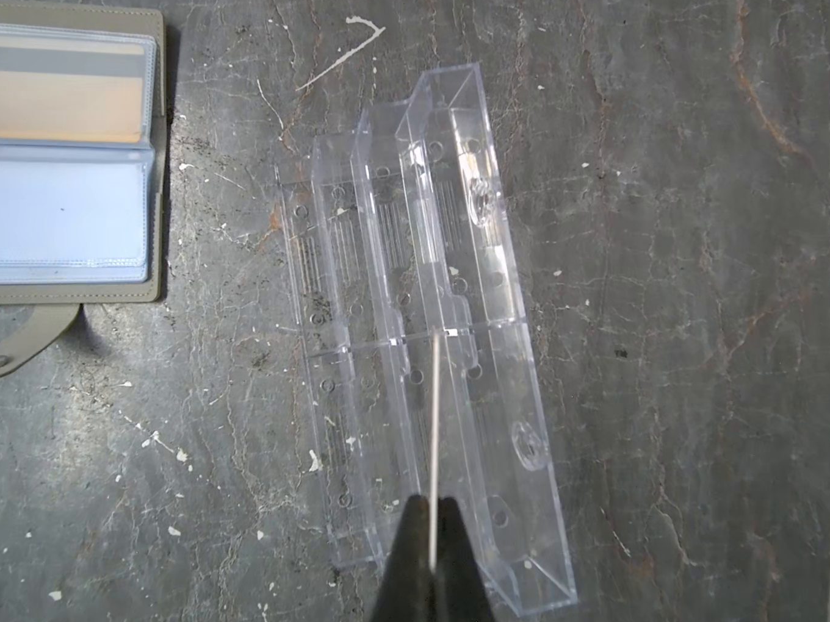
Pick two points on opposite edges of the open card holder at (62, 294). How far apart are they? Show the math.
Physical size: about 17.8 cm
Edges: (50, 343), (66, 4)
Size in the image = sqrt((66 - 50)^2 + (343 - 4)^2) = 339 px
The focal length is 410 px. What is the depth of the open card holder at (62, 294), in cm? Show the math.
Depth = focal length * physical size / size in the image = 410 * 17.8 / 339 = 21.5 cm
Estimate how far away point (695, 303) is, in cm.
27.7
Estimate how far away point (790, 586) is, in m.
0.269
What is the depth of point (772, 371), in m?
0.281
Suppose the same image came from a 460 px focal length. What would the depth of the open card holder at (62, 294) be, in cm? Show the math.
Depth = focal length * physical size / size in the image = 460 * 17.8 / 339 = 24.2 cm
